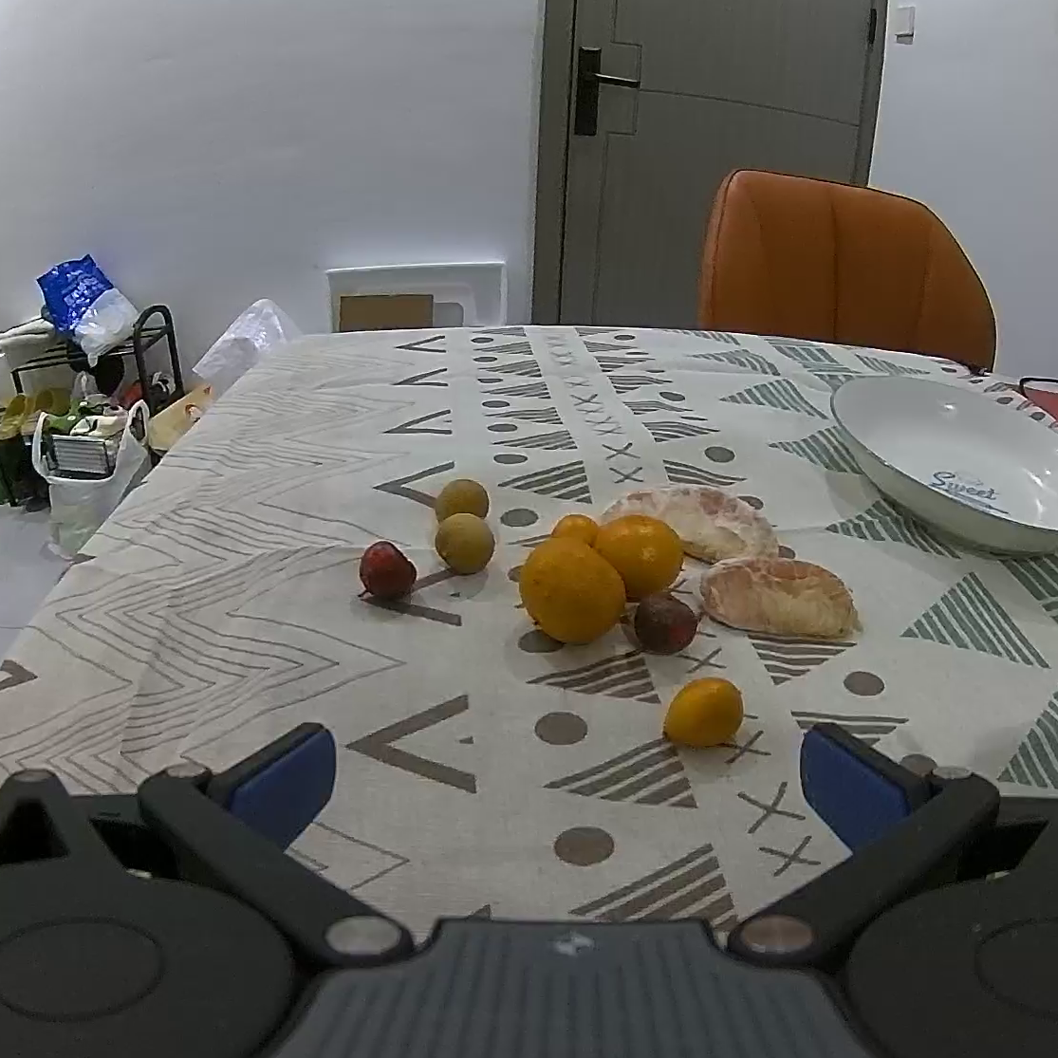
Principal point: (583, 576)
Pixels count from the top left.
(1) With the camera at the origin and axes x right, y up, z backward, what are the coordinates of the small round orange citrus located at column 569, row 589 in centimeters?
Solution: (-0.1, -1.0, -26.6)
